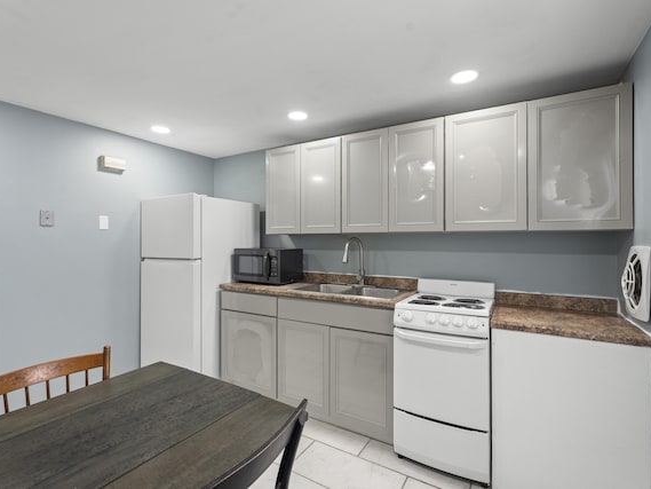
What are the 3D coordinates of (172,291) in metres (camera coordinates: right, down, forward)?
(-1.31, 0.40, 2.82)

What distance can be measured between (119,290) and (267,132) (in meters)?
1.89

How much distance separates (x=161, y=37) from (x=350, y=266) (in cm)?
209

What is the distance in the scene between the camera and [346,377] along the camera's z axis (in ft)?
7.46

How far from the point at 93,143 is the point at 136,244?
2.97 ft

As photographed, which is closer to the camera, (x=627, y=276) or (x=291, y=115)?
(x=627, y=276)

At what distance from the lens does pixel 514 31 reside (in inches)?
59.3

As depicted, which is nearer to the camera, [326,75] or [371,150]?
[326,75]

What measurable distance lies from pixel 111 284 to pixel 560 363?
322 cm

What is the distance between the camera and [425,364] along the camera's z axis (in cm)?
191

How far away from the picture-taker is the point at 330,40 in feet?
5.21

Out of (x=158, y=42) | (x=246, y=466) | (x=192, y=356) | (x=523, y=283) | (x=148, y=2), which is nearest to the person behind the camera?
(x=246, y=466)

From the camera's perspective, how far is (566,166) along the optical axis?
6.08 ft

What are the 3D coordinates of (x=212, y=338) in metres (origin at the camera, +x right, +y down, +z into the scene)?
(-0.98, 0.81, 2.86)

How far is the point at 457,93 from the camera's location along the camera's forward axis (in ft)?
7.02

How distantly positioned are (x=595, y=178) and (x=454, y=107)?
99 centimetres

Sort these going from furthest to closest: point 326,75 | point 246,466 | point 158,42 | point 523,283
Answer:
point 523,283 → point 326,75 → point 158,42 → point 246,466

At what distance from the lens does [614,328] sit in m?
1.62

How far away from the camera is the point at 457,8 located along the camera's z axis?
53.8 inches

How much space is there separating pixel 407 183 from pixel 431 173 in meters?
0.18

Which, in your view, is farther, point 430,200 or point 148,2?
point 430,200

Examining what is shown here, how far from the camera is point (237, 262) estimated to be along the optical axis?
9.95ft

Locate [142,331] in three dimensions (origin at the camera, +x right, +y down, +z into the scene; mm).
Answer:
(-1678, 797, 3019)
